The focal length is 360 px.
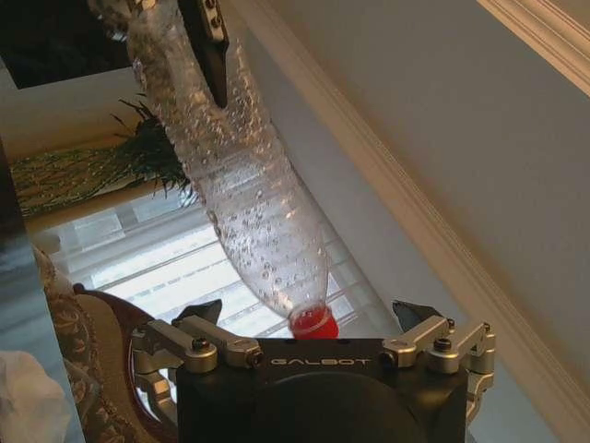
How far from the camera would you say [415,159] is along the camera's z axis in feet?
6.81

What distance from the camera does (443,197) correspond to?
1.99 meters

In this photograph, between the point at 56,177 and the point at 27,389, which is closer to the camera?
the point at 27,389

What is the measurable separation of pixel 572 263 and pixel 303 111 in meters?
1.73

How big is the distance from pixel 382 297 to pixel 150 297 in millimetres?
1602

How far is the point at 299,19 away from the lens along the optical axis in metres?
2.56

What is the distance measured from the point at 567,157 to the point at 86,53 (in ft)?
8.02

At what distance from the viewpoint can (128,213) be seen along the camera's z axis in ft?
9.03

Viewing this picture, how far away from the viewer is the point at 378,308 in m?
2.70

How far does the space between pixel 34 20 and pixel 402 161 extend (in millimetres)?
2103

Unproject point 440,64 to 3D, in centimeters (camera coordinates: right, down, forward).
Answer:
(70.3, -76.0, 169.8)

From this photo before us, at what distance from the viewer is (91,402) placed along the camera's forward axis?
1367mm

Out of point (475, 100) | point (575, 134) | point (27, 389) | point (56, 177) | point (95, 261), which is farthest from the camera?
point (95, 261)

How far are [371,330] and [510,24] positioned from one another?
6.536 feet

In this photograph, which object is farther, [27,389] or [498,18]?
[498,18]

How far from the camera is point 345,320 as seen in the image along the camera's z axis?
260.7 centimetres

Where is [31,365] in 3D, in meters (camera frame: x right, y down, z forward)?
(-0.295, 0.161, 0.406)

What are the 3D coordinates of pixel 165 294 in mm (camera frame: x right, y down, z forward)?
(-868, 484, 2477)

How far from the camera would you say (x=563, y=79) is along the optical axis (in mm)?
1277

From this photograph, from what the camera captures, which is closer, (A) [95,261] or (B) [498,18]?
(B) [498,18]

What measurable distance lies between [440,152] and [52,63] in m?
2.19

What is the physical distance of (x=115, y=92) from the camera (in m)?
2.63

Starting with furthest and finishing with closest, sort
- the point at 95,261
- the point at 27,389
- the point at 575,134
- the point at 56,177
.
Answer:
the point at 95,261 → the point at 56,177 → the point at 575,134 → the point at 27,389
